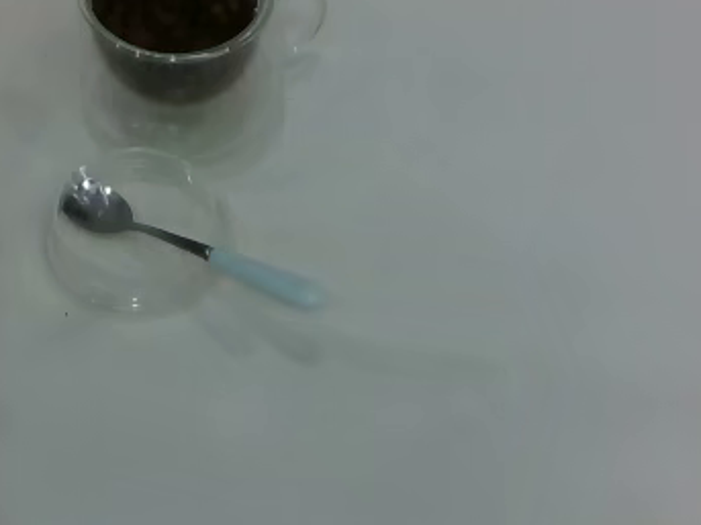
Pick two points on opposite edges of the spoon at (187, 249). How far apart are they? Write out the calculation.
Actual span ≈ 12.6 cm
Opposite edges: (64, 189), (307, 309)
Span in the image = √((307 - 64)² + (309 - 189)²) = 271 px
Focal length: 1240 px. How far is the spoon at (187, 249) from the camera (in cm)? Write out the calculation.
Depth = focal length · actual span / span in the image = 1240 · 12.6 / 271 = 57.7 cm
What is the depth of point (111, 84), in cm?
60.6
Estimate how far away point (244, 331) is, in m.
0.54
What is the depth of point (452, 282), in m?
0.55
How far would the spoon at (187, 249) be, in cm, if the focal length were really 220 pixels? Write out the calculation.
Depth = focal length · actual span / span in the image = 220 · 12.6 / 271 = 10.2 cm
